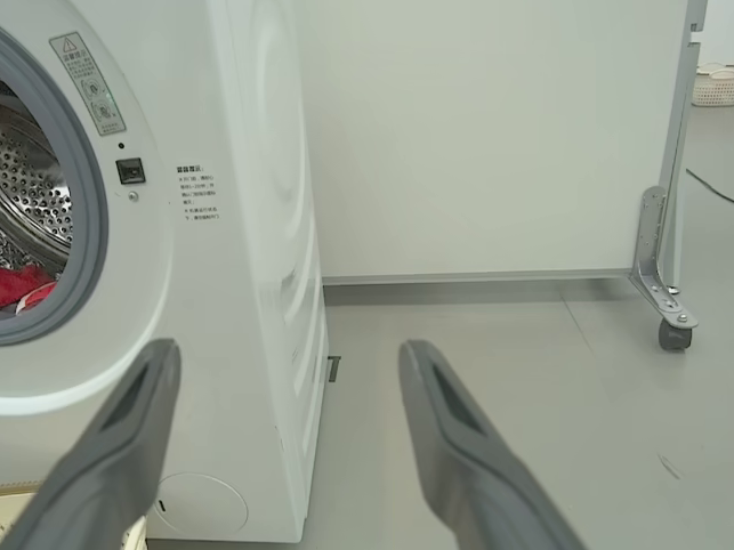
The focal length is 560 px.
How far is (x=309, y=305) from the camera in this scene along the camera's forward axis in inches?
32.46

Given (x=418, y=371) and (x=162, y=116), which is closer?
(x=418, y=371)

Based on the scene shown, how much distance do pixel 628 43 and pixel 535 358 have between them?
1.711 feet

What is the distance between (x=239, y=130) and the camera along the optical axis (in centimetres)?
45.5

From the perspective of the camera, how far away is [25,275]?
2.027 ft

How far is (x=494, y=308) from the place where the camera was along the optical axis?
124.3 centimetres

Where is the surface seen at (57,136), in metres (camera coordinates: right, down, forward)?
(-0.257, -0.118, 0.449)

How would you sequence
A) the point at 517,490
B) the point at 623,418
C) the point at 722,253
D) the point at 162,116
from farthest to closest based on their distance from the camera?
the point at 722,253 → the point at 623,418 → the point at 162,116 → the point at 517,490

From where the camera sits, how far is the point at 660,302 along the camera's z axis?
43.33 inches

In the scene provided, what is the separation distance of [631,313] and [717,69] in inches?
92.89

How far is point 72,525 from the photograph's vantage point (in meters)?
0.064

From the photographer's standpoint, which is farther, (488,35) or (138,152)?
(488,35)

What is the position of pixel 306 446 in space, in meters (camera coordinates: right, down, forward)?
(-0.077, 0.223, 0.710)

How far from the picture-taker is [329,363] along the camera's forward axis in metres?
1.058

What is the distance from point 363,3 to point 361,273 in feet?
1.574

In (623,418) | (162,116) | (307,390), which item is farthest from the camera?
(623,418)

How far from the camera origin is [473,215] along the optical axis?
44.52 inches

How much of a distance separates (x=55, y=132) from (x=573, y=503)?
722mm

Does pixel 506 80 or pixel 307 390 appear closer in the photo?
pixel 307 390

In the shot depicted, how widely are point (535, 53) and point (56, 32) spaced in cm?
78.3

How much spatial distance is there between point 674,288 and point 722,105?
6.854 feet

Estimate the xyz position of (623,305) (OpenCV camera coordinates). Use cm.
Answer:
(51.2, 6.6, 123.6)

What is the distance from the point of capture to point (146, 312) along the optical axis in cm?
51.6
